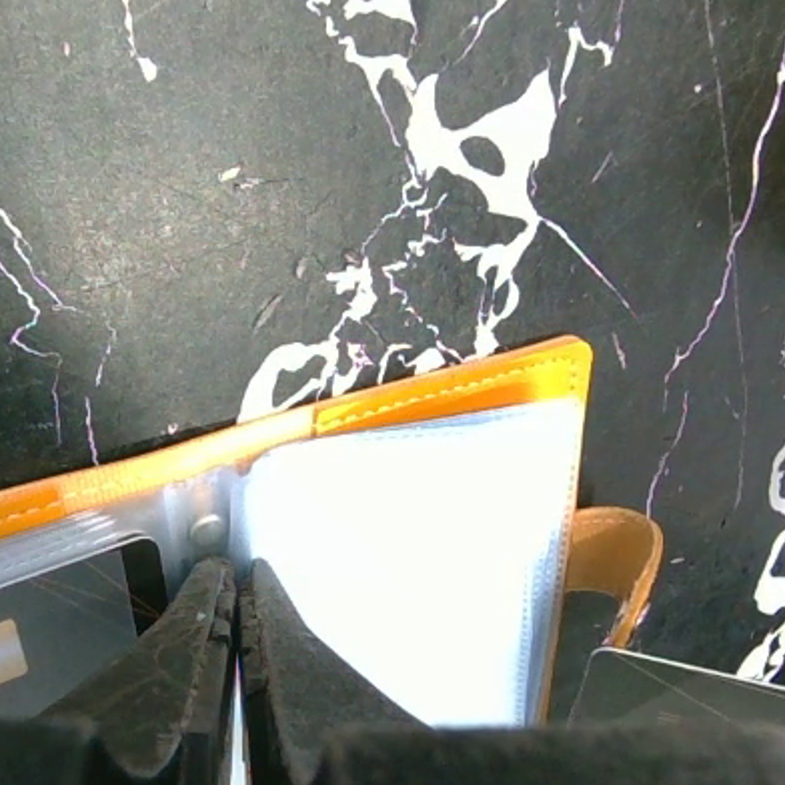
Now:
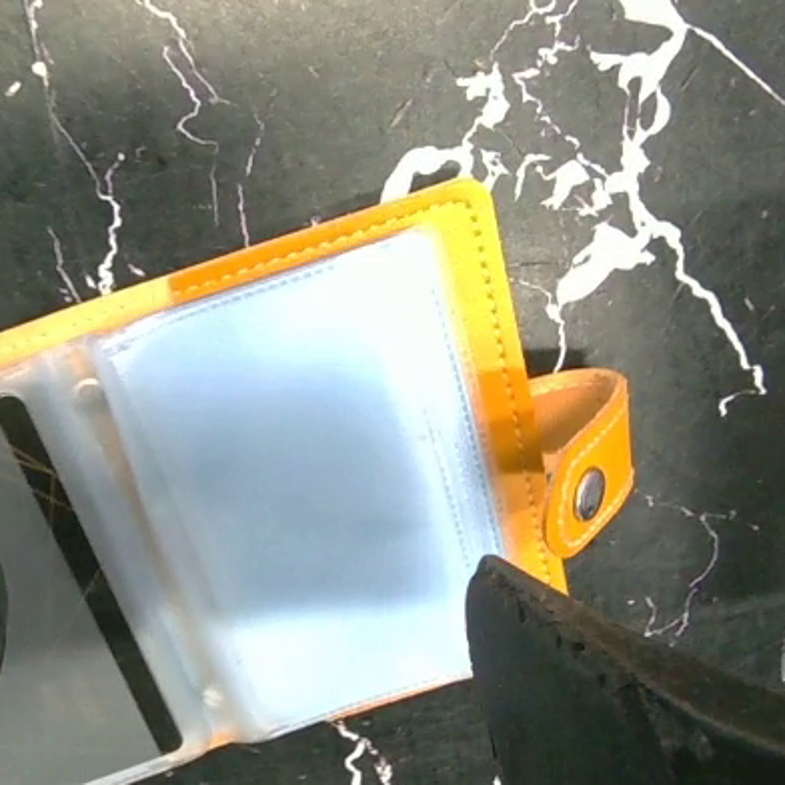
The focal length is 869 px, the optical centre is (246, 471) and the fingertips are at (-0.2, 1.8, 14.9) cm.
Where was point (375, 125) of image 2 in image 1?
[240, 324]
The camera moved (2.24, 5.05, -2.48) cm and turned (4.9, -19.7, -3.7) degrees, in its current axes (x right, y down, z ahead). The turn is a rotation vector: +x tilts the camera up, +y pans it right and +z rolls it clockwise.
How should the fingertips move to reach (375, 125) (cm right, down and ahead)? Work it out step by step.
Same point in image 1: (240, 324)
Lens distortion: small
With the camera's turn undone = (240, 324) rotated by (-4.9, 19.7, 3.7) degrees = (557, 404)
Parallax in y = 404 − 125 = 279 px
Pixels from centre = 404 − 471 = -67 px
Depth = (focal length × move down − pixels from centre × move ahead) ÷ parallax = (869 × 5.05 − (-67) × (-2.48)) ÷ 279 = (4388.45 − 166.16) ÷ 279 = 4222.29 ÷ 279 = 15.1 cm
Right of the camera = (x − centre x) × depth ÷ focal length = (375 − 246) × 15.1 ÷ 869 = 2.2 cm
Down from the camera = (y − centre y) × depth ÷ focal length = (125 − 471) × 15.1 ÷ 869 = -6.0 cm
From the fingertips = (right, down, depth) − fingertips = (2.2, -6.0, 15.1) − (-0.2, 1.8, 14.9) = (2.4, -7.8, 0.2) cm
If I closed now, would that point be between the fingertips? no
